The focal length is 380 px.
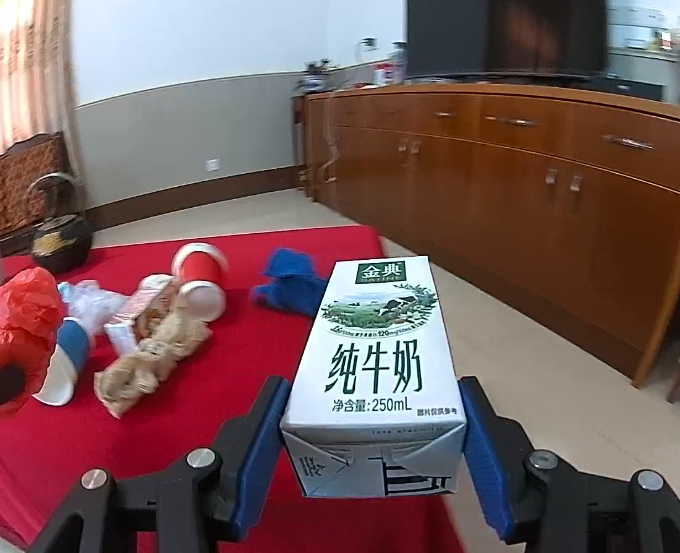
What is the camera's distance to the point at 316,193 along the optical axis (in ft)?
8.40

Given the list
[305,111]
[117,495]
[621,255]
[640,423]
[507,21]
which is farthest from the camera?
[305,111]

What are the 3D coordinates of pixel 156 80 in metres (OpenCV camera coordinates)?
(-1.362, -1.426, 2.272)

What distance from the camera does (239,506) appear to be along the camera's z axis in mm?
66

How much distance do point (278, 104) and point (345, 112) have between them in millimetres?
1042

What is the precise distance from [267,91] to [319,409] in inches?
117.67

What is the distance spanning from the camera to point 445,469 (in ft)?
0.32

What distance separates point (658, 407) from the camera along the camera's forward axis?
2.344 ft

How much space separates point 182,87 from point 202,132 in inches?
15.51

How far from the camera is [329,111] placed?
210.1cm

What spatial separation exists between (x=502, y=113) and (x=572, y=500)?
1243mm

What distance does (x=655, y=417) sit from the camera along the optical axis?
69.0 centimetres

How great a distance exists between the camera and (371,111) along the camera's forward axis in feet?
5.65

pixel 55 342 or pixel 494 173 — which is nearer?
pixel 55 342

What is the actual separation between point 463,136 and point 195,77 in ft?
7.00

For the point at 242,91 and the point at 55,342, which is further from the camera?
the point at 242,91

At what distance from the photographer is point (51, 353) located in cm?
19.0

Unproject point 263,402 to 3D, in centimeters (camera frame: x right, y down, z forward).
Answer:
(-2.2, 3.5, 10.0)

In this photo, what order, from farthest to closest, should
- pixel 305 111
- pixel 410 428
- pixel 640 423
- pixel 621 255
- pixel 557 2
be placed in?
pixel 305 111 → pixel 557 2 → pixel 621 255 → pixel 640 423 → pixel 410 428

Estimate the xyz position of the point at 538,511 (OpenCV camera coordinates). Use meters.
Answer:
(0.039, 0.048, 0.058)

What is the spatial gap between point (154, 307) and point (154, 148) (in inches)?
102.42

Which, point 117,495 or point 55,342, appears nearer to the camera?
point 117,495

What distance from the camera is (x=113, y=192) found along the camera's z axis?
96.13 inches
